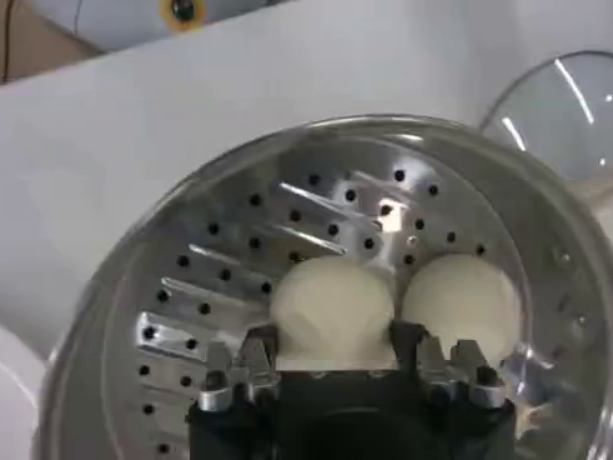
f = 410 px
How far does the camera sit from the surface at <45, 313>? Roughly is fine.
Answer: It's roughly 0.36 meters from the lens.
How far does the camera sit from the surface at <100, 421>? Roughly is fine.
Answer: It's roughly 0.22 meters from the lens.
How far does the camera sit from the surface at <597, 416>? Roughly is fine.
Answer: It's roughly 0.22 meters from the lens.
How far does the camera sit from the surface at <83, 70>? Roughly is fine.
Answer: It's roughly 0.34 meters from the lens.
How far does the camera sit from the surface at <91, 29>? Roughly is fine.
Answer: It's roughly 0.78 meters from the lens.
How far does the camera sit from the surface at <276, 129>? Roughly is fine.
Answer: It's roughly 0.38 meters from the lens.
